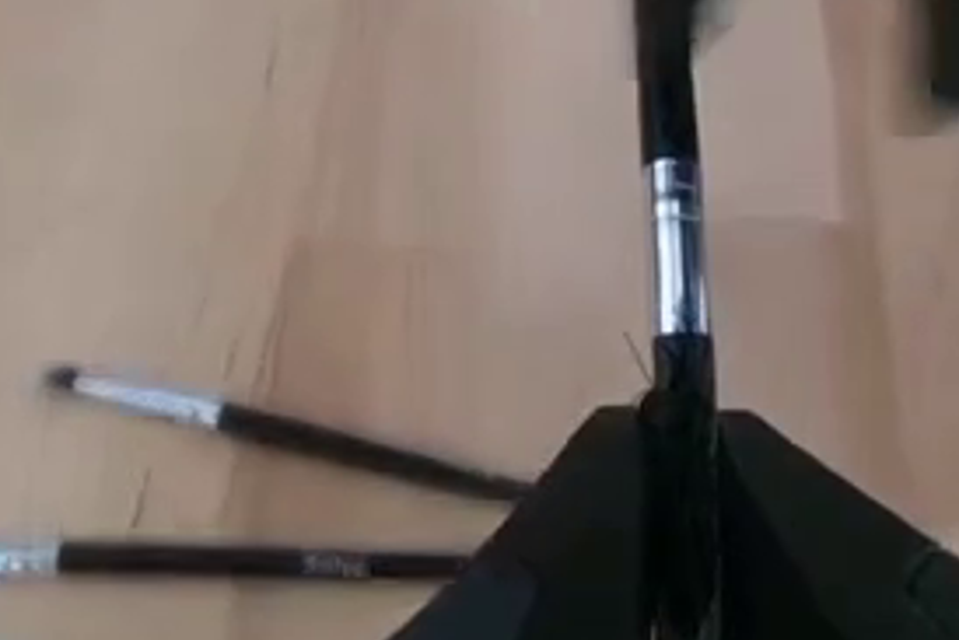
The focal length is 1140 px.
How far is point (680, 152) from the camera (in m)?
0.117
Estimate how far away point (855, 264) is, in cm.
27.8
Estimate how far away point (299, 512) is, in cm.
22.6
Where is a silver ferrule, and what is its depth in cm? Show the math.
Position in the image: (680, 239)
Edge pixels: (674, 158), (682, 333)
Span in the image = √((682 - 674)² + (333 - 158)²) = 175 px
Physical span ≈ 1.8 cm
Depth = focal length · physical span / span in the image = 1140 · 1.8 / 175 = 11.7 cm
